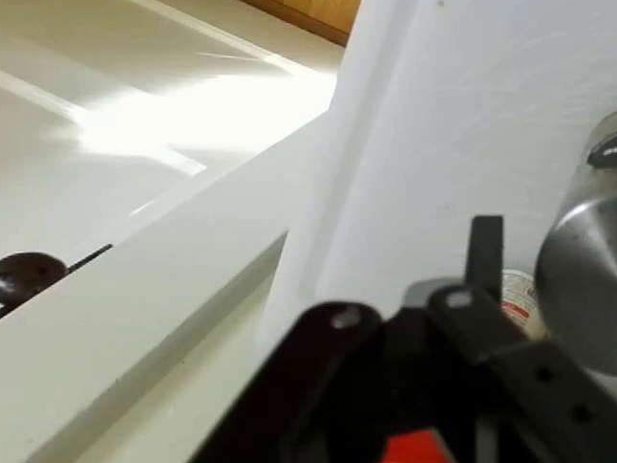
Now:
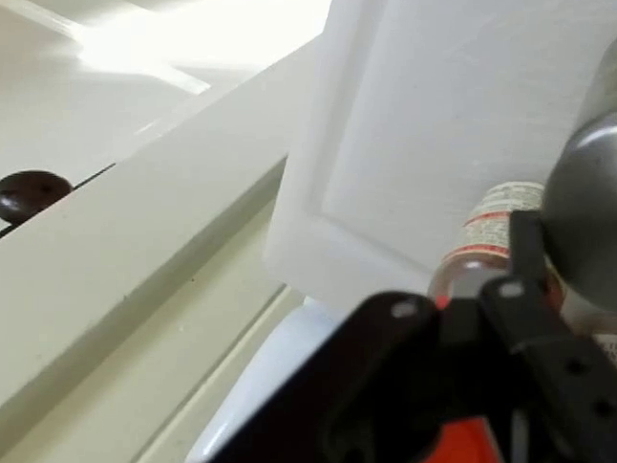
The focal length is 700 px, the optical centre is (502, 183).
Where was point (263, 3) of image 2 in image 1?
[260, 86]
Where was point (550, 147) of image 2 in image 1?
[535, 237]
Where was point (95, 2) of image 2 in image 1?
[96, 85]
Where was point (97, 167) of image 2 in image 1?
[93, 249]
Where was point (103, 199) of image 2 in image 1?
[97, 282]
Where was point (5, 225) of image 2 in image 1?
out of view
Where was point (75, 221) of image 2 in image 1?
[69, 304]
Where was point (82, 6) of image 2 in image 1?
[83, 89]
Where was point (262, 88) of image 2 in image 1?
[257, 171]
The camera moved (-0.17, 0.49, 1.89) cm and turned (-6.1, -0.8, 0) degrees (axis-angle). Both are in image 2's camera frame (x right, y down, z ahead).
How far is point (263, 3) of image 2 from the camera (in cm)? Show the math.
Same point in image 1: (260, 86)
Lens distortion: small
Corrected for the turn = (260, 86) rotated by (6.1, 0.8, 0) degrees = (266, 9)
Disparity in y = 9 - 3 = 6 px, too small to triangulate
Depth ≈ 108.5 cm
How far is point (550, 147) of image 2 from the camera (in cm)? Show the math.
Same point in image 1: (535, 237)
Lens distortion: small
Corrected for the turn = (535, 237) rotated by (6.1, 0.8, 0) degrees = (545, 162)
Disparity in y = 162 - 147 = 15 px
Pixels from centre = 162 - 183 = -21 px
Depth = (focal length · move down - pixels from centre · move ahead) / disparity = (700 · 0.49 - (-21) · 1.89) / 15 = (343 - (-39.69)) / 15 = 382.69 / 15 = 25.5 cm
